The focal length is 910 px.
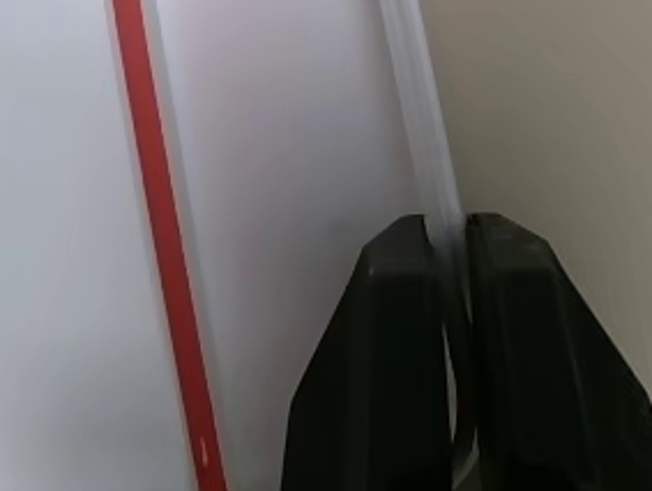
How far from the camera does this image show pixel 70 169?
0.138 m

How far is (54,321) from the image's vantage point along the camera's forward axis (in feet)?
0.441

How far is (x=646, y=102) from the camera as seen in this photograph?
0.117 metres

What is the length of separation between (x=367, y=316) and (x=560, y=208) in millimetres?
36

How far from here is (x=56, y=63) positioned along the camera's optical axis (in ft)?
0.455

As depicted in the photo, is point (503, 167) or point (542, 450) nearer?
point (542, 450)

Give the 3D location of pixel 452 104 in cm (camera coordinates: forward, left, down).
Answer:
(12.2, -1.7, -1.9)

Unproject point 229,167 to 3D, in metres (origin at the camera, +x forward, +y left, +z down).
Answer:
(0.134, 0.014, -0.011)

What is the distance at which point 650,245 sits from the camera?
114mm

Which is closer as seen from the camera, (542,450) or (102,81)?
(542,450)

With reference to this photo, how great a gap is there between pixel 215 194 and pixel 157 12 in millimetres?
29

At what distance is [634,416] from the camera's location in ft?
0.276

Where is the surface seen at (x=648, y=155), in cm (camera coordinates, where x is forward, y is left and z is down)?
(11.6, -4.2, -1.2)

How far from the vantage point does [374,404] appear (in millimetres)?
85

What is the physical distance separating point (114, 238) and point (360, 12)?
4.9 centimetres

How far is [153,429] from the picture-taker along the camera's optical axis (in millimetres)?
130

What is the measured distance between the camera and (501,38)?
0.121 meters

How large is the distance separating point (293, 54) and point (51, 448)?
6.6 centimetres

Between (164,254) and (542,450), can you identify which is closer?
(542,450)
